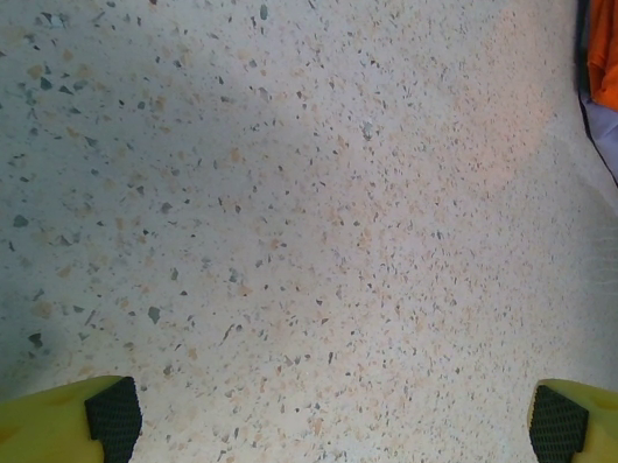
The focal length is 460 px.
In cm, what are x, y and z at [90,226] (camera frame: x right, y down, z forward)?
(-5.3, -0.1, 11.1)

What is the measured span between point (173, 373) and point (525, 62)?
34.1 cm

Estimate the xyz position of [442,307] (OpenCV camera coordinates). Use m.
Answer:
(0.069, 0.039, 0.231)

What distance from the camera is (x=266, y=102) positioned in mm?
153

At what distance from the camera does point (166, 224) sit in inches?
4.92

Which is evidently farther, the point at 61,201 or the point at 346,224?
the point at 346,224

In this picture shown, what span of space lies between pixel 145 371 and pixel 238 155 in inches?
2.69

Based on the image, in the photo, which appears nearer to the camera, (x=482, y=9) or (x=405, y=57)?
(x=405, y=57)

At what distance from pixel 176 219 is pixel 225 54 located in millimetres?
55

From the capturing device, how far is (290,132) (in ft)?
0.526

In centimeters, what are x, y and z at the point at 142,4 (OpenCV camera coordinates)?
(-4.5, -6.1, 12.3)

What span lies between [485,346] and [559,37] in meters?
0.317

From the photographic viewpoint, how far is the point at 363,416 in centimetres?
18.0

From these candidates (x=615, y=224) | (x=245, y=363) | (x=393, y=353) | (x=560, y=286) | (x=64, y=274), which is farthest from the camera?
(x=615, y=224)

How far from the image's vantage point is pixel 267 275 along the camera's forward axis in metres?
0.149

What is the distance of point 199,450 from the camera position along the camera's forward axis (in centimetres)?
12.8

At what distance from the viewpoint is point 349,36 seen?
18.7 cm

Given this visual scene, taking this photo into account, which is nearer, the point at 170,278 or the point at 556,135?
the point at 170,278

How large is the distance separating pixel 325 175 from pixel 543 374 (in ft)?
0.889

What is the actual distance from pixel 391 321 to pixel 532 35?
0.959 ft

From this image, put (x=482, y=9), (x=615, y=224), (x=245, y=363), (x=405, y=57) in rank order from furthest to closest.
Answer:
(x=615, y=224) → (x=482, y=9) → (x=405, y=57) → (x=245, y=363)

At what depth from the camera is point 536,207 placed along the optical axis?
0.342 meters

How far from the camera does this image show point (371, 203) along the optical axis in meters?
0.192
